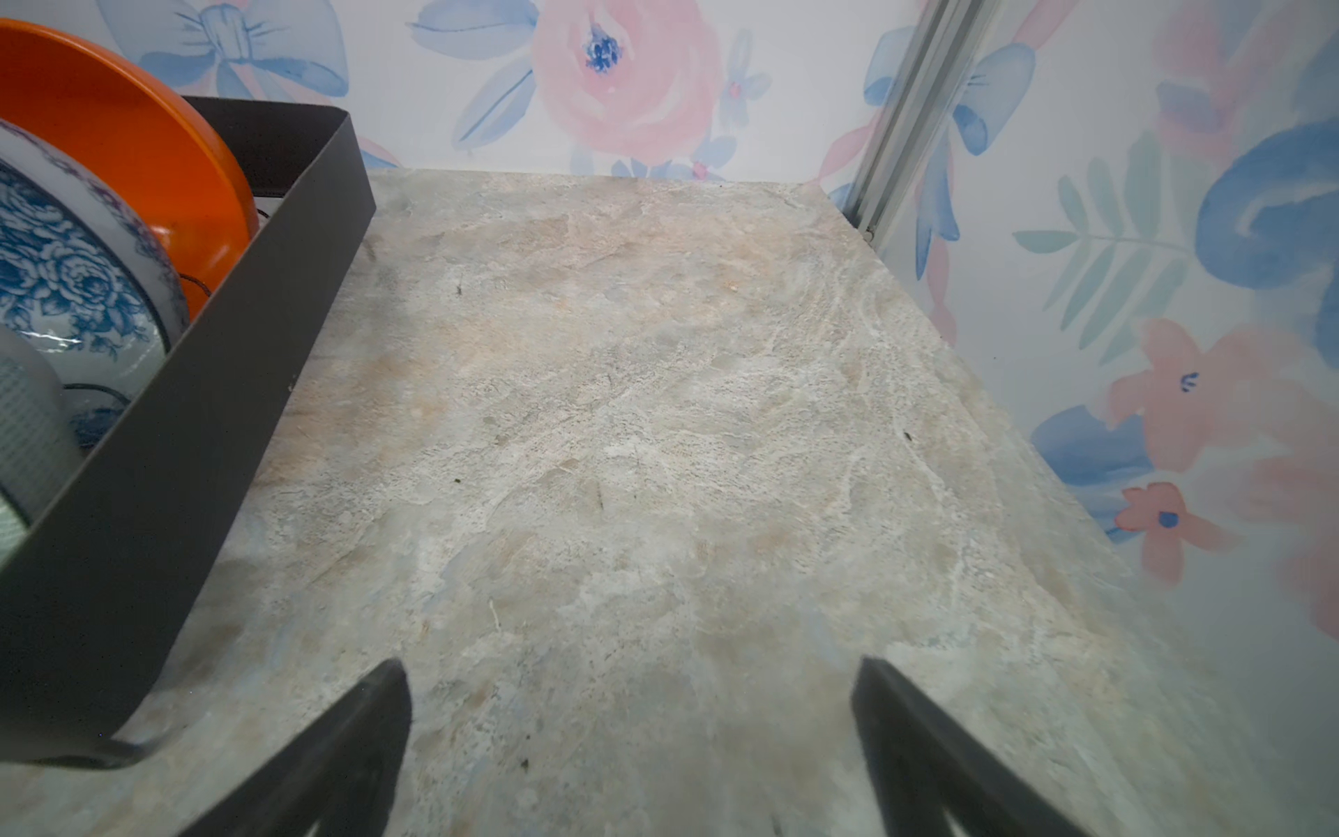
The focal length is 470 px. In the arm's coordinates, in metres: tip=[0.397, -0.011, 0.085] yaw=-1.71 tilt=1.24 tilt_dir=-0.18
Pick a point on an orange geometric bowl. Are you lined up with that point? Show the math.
Orange geometric bowl: at (197, 201)
Where the gripper would land if it went straight down: (620, 765)
Offset right in the image: about -0.211 m
Offset up in the image: about 0.192 m
Image right, in the arm's axes = (cos(yaw), sin(yaw)) = (cos(-1.71), sin(-1.71)) = (-0.139, -0.990)
Image up, in the arm's axes = (-sin(yaw), cos(yaw)) = (0.990, -0.139)
Move = offset right * image right + offset up * image up = -0.211 * (-0.139, -0.990) + 0.192 * (0.990, -0.139) = (0.219, 0.182) m
Target = tip + move = (0.397, -0.011) + (0.219, 0.182) = (0.616, 0.171) m
Length of the move = sqrt(0.219^2 + 0.182^2) = 0.285 m
Lined up (within 0.02 m)? 0.285 >= 0.02, so no
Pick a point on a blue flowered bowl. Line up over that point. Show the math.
Blue flowered bowl: at (91, 289)
Where the gripper would land if it went straight down: (620, 765)
Offset right in the image: about -0.233 m
Offset up in the image: about 0.144 m
Image right, in the arm's axes = (cos(yaw), sin(yaw)) = (cos(-1.71), sin(-1.71)) = (-0.139, -0.990)
Image up, in the arm's axes = (-sin(yaw), cos(yaw)) = (0.990, -0.139)
Move = offset right * image right + offset up * image up = -0.233 * (-0.139, -0.990) + 0.144 * (0.990, -0.139) = (0.175, 0.211) m
Target = tip + move = (0.397, -0.011) + (0.175, 0.211) = (0.572, 0.200) m
Length of the move = sqrt(0.175^2 + 0.211^2) = 0.274 m
Lined up before the move (within 0.02 m)? 0.274 >= 0.02, so no
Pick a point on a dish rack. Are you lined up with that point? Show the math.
Dish rack: at (104, 573)
Where the gripper would land if it went straight down: (620, 765)
Offset right in the image: about -0.135 m
Offset up in the image: about 0.026 m
Image right, in the arm's axes = (cos(yaw), sin(yaw)) = (cos(-1.71), sin(-1.71)) = (-0.139, -0.990)
Image up, in the arm's axes = (-sin(yaw), cos(yaw)) = (0.990, -0.139)
Move = offset right * image right + offset up * image up = -0.135 * (-0.139, -0.990) + 0.026 * (0.990, -0.139) = (0.045, 0.130) m
Target = tip + move = (0.397, -0.011) + (0.045, 0.130) = (0.442, 0.119) m
Length of the move = sqrt(0.045^2 + 0.130^2) = 0.138 m
Lined up (within 0.02 m)? 0.138 >= 0.02, so no
